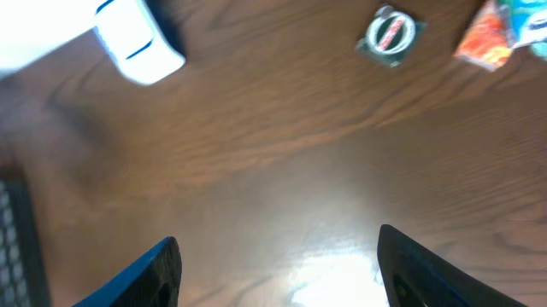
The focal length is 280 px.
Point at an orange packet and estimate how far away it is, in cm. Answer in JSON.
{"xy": [483, 49], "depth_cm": 33.9}
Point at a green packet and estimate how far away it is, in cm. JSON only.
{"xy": [386, 43], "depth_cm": 37.2}
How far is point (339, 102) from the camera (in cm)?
41.4
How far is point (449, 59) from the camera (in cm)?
37.3
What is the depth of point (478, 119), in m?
0.366
